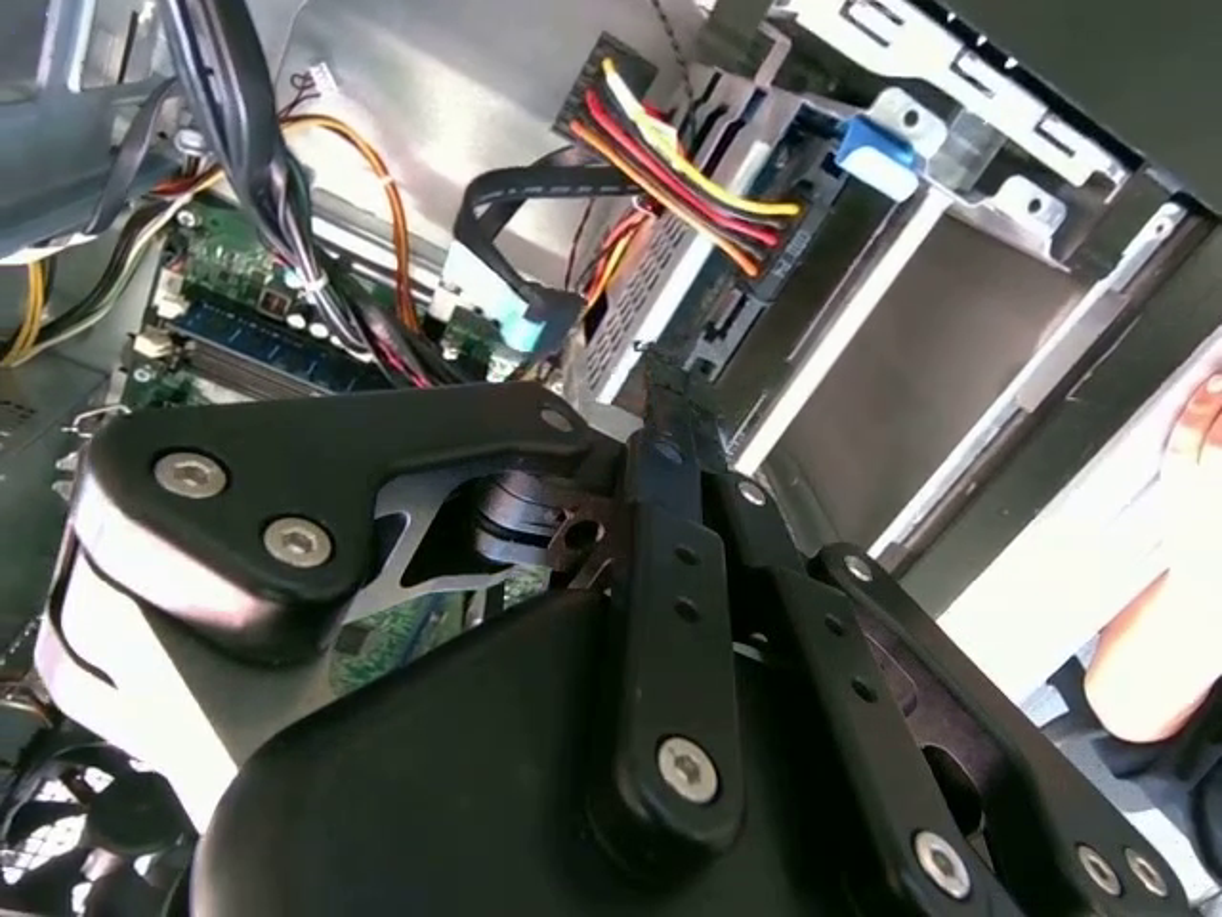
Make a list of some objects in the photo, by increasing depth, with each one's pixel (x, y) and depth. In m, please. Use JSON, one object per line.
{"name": "blue plastic latch", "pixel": [520, 333], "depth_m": 0.144}
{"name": "black cable bundle", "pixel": [556, 310], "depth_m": 0.147}
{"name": "blue plastic latch", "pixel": [867, 151], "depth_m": 0.150}
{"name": "multicolored wire bundle", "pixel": [613, 125], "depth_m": 0.165}
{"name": "black cable bundle", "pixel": [224, 77], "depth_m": 0.171}
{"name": "multicolored wire bundle", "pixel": [598, 276], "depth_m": 0.249}
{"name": "multicolored wire bundle", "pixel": [25, 333], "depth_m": 0.284}

